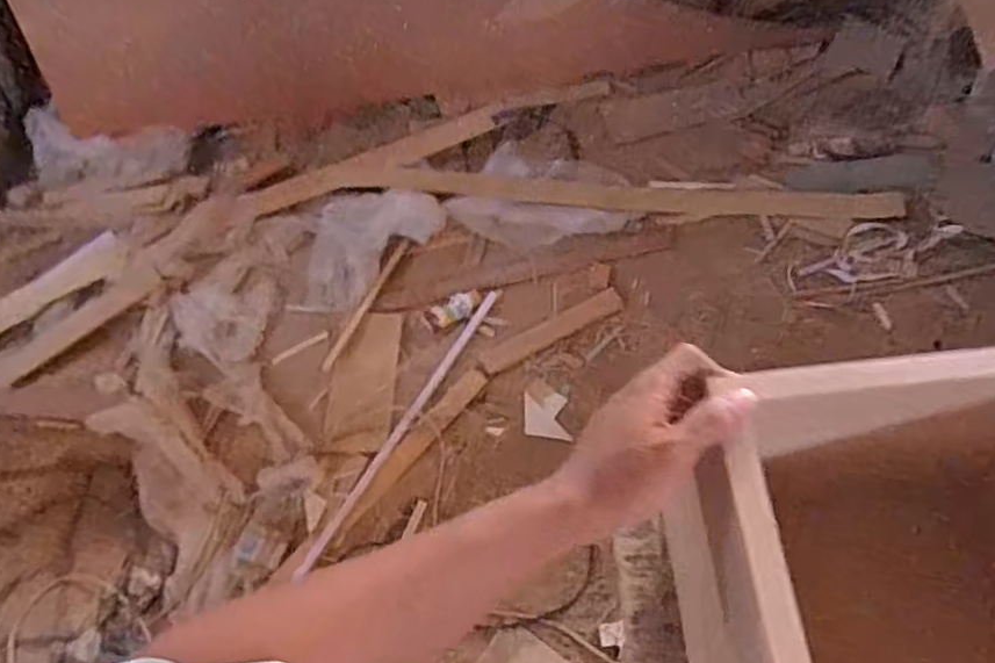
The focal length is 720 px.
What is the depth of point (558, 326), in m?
1.651
